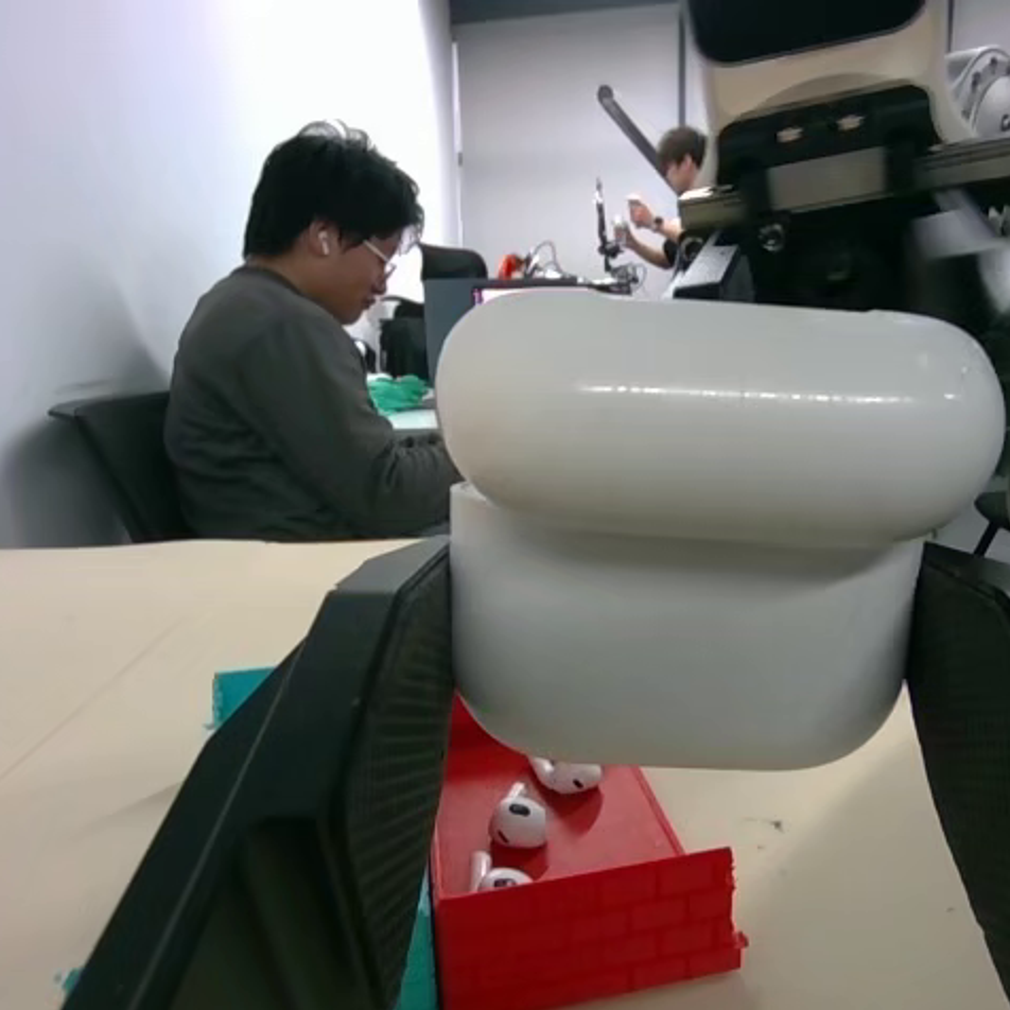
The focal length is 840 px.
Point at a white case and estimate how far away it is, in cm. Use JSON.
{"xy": [718, 533], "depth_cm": 8.3}
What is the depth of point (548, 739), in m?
0.091
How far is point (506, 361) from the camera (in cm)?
7.9
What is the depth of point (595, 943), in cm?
21.0
